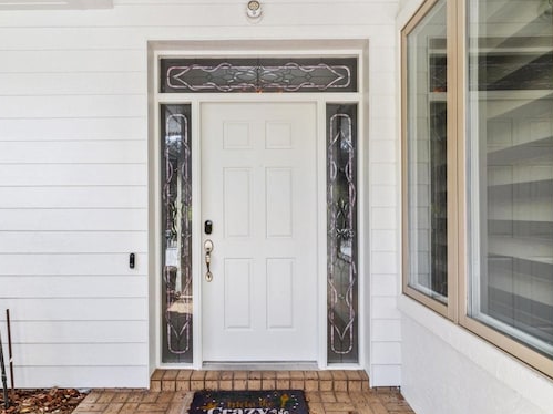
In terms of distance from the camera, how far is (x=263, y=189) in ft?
10.6

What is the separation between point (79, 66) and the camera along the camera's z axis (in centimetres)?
299

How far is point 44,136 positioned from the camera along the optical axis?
2971 mm

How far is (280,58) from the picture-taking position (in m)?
3.22

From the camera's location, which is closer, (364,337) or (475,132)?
(475,132)

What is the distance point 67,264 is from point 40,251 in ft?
0.65

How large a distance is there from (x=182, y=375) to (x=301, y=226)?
1346mm

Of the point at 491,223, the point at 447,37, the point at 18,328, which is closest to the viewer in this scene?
the point at 491,223

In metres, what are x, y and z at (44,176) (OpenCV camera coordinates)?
(-1.58, -0.21, 2.97)

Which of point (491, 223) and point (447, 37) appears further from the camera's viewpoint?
point (447, 37)

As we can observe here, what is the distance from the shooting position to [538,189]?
163cm

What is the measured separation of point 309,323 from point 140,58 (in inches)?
87.5

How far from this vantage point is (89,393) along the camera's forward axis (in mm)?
2905

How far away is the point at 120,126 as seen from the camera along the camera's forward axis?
118 inches

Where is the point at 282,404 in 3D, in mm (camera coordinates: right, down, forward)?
(33, 1242, 2767)

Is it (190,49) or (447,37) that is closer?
(447,37)

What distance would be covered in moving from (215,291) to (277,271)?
48 centimetres

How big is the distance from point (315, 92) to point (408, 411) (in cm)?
219

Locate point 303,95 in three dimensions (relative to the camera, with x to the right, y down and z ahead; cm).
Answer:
(19, -79, 321)

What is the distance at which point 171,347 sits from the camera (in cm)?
318

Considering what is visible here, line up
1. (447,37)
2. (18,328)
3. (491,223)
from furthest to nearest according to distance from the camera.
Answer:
(18,328) > (447,37) > (491,223)

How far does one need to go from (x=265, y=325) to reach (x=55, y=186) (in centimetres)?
177

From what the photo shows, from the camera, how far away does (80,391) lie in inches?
115
